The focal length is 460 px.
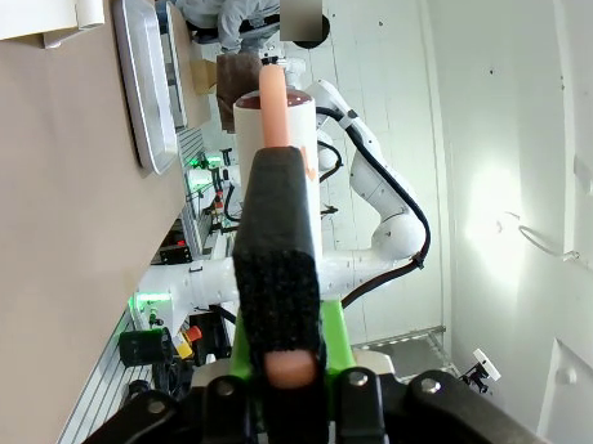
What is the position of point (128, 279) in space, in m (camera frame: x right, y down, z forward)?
(-0.253, 0.088, 0.667)

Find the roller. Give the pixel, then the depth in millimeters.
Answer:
(273, 126), 158 millimeters

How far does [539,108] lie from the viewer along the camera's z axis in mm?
2562

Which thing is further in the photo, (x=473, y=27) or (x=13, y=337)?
(x=473, y=27)

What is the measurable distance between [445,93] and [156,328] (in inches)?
137.47

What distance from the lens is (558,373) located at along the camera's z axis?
2.753 metres

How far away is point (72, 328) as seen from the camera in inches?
17.57

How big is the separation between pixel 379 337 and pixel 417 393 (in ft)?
16.122

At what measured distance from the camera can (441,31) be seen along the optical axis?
358.3 centimetres

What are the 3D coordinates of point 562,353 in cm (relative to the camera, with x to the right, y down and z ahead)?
(178.5, 88.9, 269.7)

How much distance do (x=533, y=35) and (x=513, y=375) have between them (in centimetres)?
258.8

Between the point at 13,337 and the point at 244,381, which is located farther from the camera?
the point at 13,337

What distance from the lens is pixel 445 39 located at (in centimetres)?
355.4

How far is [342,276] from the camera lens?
3.692 feet

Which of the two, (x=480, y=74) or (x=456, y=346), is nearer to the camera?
(x=480, y=74)

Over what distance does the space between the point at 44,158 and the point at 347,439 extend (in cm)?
45.6

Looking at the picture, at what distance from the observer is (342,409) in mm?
95

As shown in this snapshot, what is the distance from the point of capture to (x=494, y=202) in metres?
3.372
